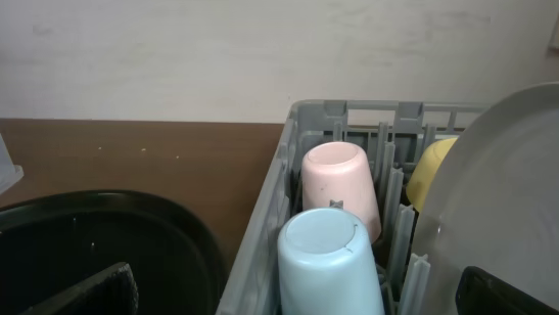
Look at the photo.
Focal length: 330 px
how far is the hand from the yellow bowl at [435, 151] at the finger tips
A: 14.4 centimetres
B: 27.0 centimetres
B: 27.0 centimetres
From the gripper's perspective, how far above or below its aim is the dishwasher rack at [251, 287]?
A: 7.9 centimetres up
B: 7.9 centimetres down
B: 7.9 centimetres down
Must the end effector translate rightward to align with the dishwasher rack?
A: No
B: Yes
A: No
How far forward is the dishwasher rack, measured from the fingertips along where the gripper points?
A: 7.6 centimetres
B: 13.7 centimetres
C: 4.2 centimetres
A: 7.6 centimetres
For this frame, decide whether the end effector is aligned with the pink cup to within 2.6 centimetres.
A: No
B: Yes
A: No
How far to go forward till I'm level with the pink cup?
A: 17.3 centimetres
B: 34.0 centimetres
C: 4.5 centimetres
D: 8.8 centimetres
A: 17.3 centimetres
